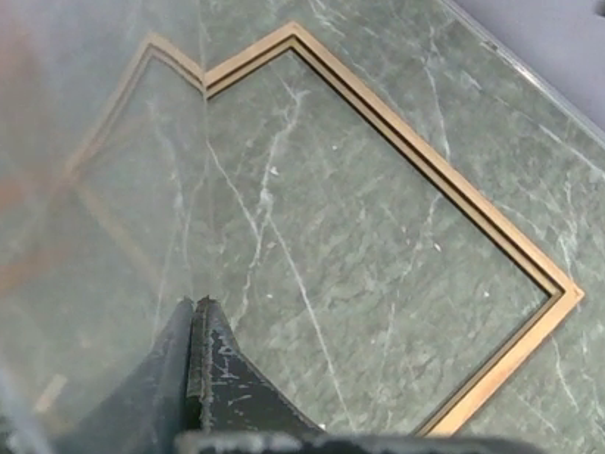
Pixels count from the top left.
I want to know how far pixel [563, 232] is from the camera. Pixel [563, 232] has a depth from the camera of 0.730 m.
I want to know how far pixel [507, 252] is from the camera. Pixel [507, 252] has a depth from the camera of 0.702 m.
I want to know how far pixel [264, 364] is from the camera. Pixel [264, 364] has a depth from the camera of 0.592 m.
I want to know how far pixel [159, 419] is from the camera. Pixel [159, 419] has a depth from the camera of 0.078 m.
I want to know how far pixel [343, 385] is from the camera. Pixel [343, 385] has a depth from the camera of 0.601 m.
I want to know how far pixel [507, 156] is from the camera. Pixel [507, 156] has a depth from the camera of 0.761 m.
